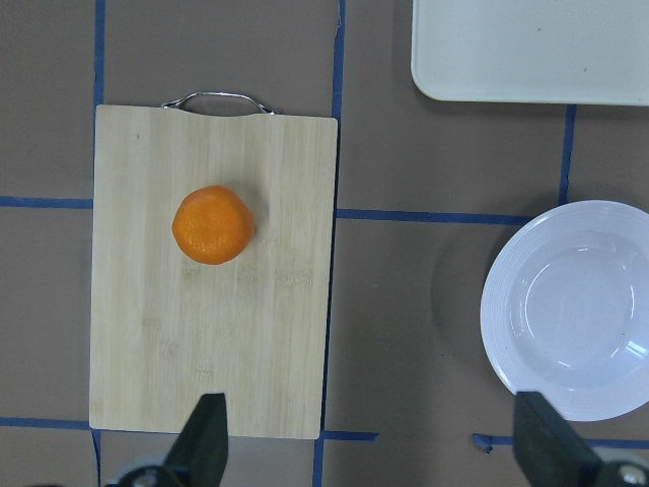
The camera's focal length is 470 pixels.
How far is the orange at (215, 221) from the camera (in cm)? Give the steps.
True size ≈ 7.1 cm
Edge pixels: (184, 253), (240, 198)
Apparent size = sqrt((240 - 184)^2 + (253 - 198)^2) = 78 px
Distance = focal length * true size / apparent size = 470 * 7.1 / 78 = 42.8 cm
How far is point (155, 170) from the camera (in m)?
0.478
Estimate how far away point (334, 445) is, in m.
0.508
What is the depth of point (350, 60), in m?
0.476
